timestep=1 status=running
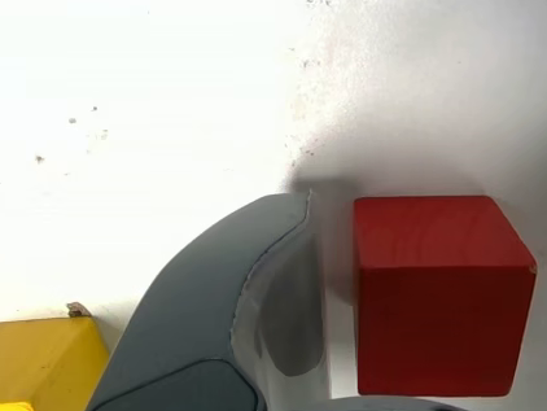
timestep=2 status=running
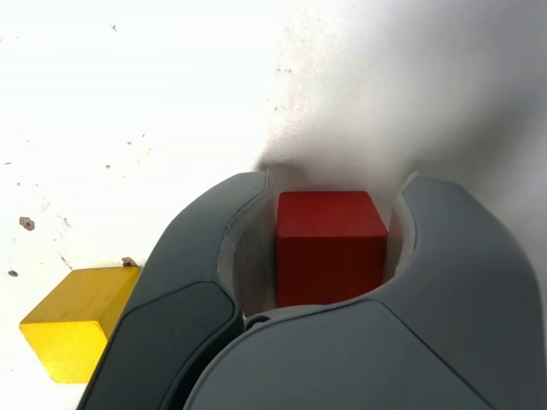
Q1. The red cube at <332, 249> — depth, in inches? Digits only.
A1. 4.5

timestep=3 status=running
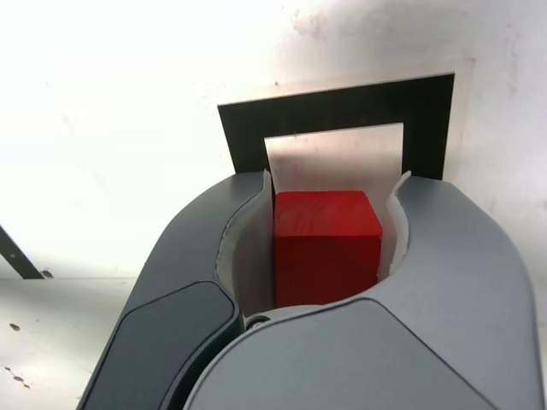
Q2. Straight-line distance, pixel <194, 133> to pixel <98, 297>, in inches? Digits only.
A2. 6.6

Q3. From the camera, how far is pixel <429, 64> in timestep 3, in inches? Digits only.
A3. 5.0

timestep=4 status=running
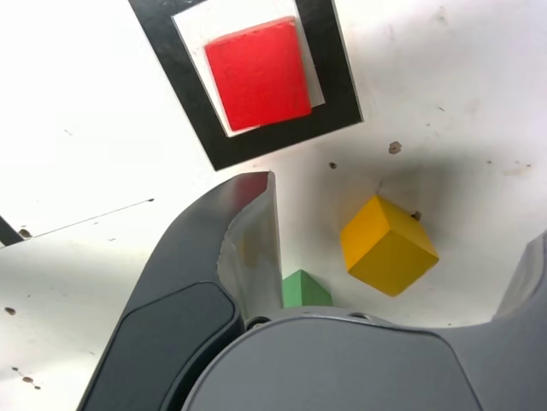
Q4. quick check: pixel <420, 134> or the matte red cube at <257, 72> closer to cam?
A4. matte red cube at <257, 72>

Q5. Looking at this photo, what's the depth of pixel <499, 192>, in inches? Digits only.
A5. 8.5

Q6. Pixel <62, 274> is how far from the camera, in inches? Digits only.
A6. 10.9

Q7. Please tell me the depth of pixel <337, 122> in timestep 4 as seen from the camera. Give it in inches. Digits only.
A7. 7.8

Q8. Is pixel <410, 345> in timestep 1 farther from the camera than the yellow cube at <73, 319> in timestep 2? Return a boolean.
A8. False

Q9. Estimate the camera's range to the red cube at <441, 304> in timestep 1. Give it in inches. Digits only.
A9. 4.5

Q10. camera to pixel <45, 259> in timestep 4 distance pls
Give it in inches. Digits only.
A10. 10.6

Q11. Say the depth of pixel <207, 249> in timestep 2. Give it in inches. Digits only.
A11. 3.3

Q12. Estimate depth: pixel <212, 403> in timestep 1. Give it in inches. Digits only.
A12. 2.7

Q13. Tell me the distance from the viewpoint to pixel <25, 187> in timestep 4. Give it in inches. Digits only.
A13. 9.2

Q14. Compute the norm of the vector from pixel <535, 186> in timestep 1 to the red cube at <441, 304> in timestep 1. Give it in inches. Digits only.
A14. 2.1

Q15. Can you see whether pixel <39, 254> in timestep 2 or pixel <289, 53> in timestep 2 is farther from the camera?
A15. pixel <39, 254> in timestep 2

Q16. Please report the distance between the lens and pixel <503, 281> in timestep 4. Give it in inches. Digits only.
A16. 10.1

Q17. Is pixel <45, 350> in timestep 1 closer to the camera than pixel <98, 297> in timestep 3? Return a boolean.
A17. True

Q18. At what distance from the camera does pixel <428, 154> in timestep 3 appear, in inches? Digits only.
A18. 5.9

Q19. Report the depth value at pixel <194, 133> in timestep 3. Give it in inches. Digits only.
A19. 6.3

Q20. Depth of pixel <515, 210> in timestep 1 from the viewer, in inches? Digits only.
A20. 5.7

